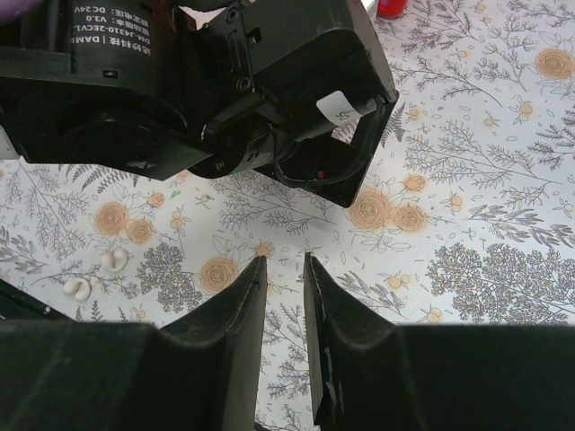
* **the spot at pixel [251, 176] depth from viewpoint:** 395 mm
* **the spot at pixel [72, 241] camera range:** 401 mm
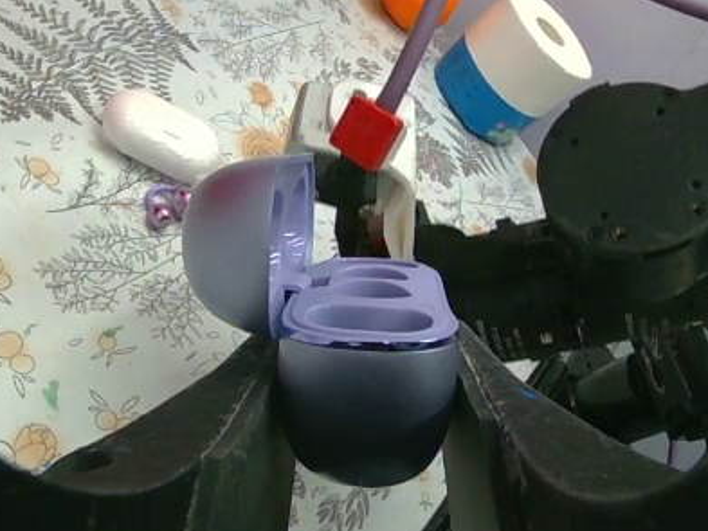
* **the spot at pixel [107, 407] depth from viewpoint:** 312 mm
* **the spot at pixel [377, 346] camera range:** 95 mm
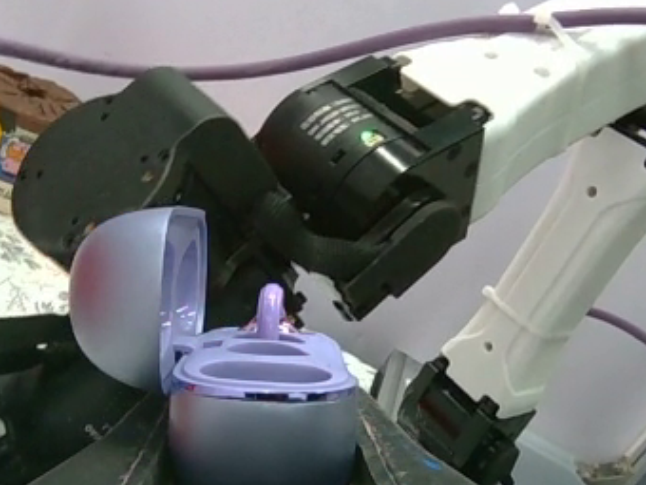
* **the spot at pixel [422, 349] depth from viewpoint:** 866 mm
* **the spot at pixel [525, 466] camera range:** 785 mm
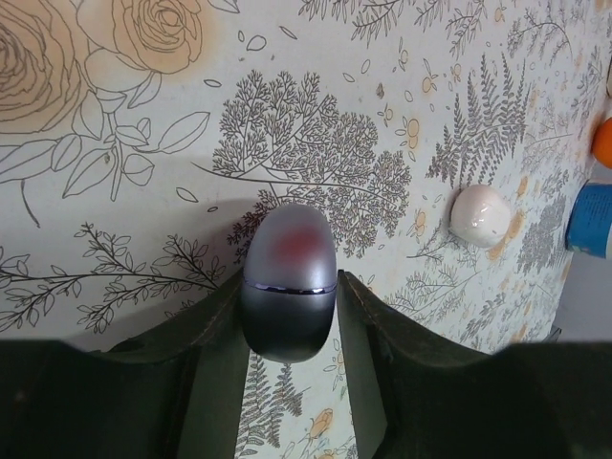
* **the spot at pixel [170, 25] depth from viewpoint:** 108 mm
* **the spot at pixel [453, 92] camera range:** 223 mm
